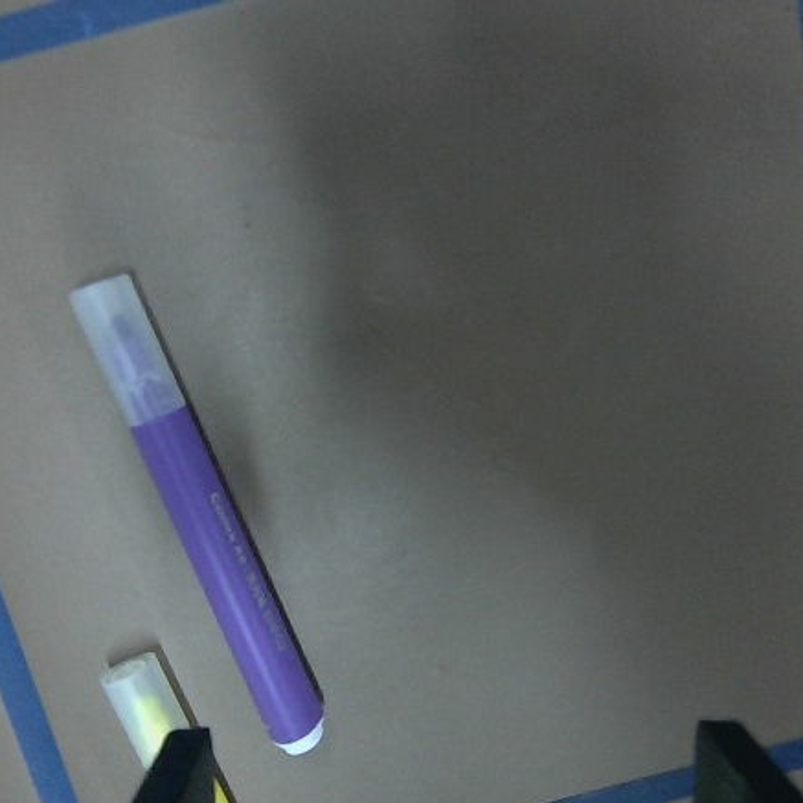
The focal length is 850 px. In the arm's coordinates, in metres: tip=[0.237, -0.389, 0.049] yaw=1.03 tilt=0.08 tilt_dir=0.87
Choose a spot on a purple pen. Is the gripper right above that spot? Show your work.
Purple pen: pixel (111, 313)
Where the gripper would land: (414, 634)
Gap right in the image ≈ -0.072 m
Gap up in the image ≈ 0.084 m
Image right, in the arm's axes = (cos(yaw), sin(yaw)) = (cos(1.03), sin(1.03)) = (0.515, 0.857)
Image up, in the arm's axes = (-sin(yaw), cos(yaw)) = (-0.857, 0.515)
Move = gap right * image right + gap up * image up = -0.072 * (0.515, 0.857) + 0.084 * (-0.857, 0.515) = (-0.109, -0.018) m
Goal = tip + move = (0.237, -0.389) + (-0.109, -0.018) = (0.128, -0.407) m
Distance to move = sqrt((-0.109)^2 + (-0.018)^2) = 0.110 m
Lined up (within 0.02 m)? 0.110 >= 0.02, so no
